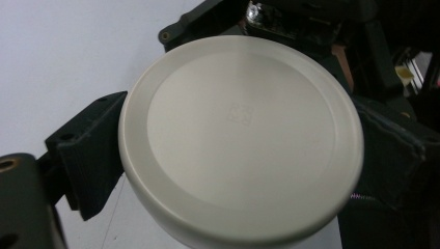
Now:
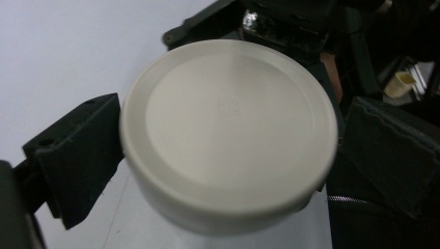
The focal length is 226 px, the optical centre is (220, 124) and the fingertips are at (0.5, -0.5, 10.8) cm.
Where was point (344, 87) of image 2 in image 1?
[355, 80]
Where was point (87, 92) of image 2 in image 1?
[82, 94]
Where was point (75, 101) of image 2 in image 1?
[69, 102]
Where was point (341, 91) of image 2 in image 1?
[353, 84]
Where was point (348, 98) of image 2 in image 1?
[360, 90]
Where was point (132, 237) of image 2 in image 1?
[130, 242]
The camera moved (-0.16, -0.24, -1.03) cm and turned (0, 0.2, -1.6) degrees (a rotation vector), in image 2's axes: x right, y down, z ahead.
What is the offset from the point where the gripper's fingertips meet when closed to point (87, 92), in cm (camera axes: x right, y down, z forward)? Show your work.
In image 1: (82, 94)
Lens distortion: small
With the camera's turn undone = (82, 94) rotated by (0, -0.2, 1.6) degrees = (82, 90)
Parallax in x = 82 - 87 = -5 px, too small to triangulate
Depth: about 27.8 cm
Right of the camera = (x - centre x) * depth / focal length = (87 - 220) * 27.8 / 226 = -16.4 cm
Down from the camera = (y - centre y) * depth / focal length = (92 - 124) * 27.8 / 226 = -3.9 cm
From the fingertips = (right, down, depth) - fingertips = (-16.4, -3.9, 27.8) - (0.5, -0.5, 10.8) = (-16.9, -3.4, 17.0) cm
Between the fingers? no
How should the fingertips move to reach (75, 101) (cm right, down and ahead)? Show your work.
In image 1: (69, 102)
Lens distortion: small
With the camera's turn undone = (69, 102) rotated by (0, -0.2, 1.6) degrees = (69, 98)
Parallax in x = 69 - 75 = -6 px, too small to triangulate
Depth: about 27.1 cm
Right of the camera: about -17.6 cm
Down from the camera: about -2.9 cm
From the fingertips = (right, down, depth) - fingertips = (-17.6, -2.9, 27.1) - (0.5, -0.5, 10.8) = (-18.1, -2.4, 16.3) cm
Between the fingers? no
